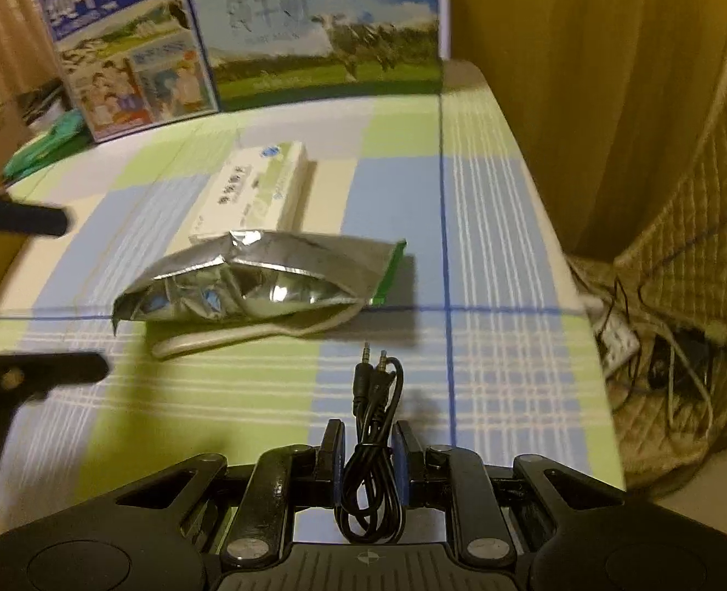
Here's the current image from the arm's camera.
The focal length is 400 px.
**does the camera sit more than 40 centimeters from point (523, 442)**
No.

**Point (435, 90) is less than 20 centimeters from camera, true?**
No.

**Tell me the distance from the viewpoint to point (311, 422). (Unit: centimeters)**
Roughly 21 centimeters.

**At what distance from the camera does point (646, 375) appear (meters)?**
Roughly 0.53 meters.

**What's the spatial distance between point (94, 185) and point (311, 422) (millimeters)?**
Roughly 426 millimeters.

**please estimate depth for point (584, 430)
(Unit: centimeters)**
Roughly 19 centimeters.

